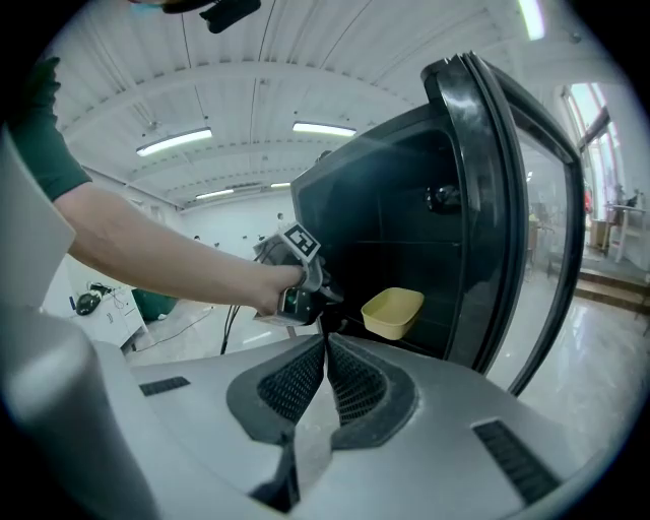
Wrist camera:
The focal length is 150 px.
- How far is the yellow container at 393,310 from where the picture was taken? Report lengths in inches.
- roughly 15.3 in
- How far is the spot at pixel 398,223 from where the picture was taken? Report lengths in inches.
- roughly 18.7 in
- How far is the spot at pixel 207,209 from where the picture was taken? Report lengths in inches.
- roughly 178.1 in
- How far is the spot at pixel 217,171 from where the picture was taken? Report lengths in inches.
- roughly 125.8 in
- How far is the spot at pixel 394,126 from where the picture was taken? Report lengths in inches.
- roughly 5.6 in
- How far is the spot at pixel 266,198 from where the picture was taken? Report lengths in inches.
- roughly 204.3 in
